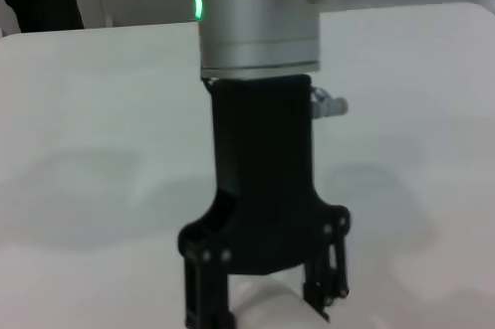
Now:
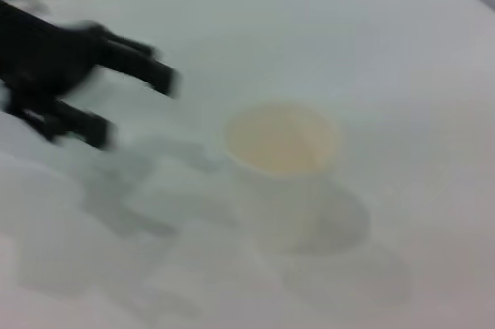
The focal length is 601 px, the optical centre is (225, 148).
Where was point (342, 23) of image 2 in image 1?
[418, 83]
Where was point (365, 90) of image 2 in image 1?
[437, 152]
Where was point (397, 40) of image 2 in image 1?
[476, 106]
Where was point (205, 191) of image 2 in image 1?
hidden
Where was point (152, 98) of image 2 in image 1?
hidden
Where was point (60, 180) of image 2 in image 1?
[122, 200]
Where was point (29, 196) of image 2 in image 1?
[90, 211]
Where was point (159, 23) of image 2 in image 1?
hidden
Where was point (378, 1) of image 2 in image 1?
[458, 66]
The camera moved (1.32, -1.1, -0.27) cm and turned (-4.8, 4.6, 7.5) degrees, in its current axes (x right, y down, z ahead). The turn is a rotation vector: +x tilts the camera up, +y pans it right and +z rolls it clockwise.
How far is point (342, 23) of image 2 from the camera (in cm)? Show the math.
Same point in image 1: (418, 83)
Lens distortion: small
With the camera's turn undone = (418, 83) rotated by (4.8, -4.6, -7.5) degrees = (355, 12)
Shift in x = 355 - 342 = 13 px
Pixels from centre = 355 - 225 = 130 px
Depth = (focal length * move right - pixels from centre * move ahead) / shift = (601 * 1.32 - 130 * (-0.27)) / 13 = (793.32 - (-35.1)) / 13 = 828.42 / 13 = 63.7 cm
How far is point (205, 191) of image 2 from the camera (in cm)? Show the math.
Same point in image 1: hidden, so can't triangulate
Depth by eye ≈ 45.7 cm
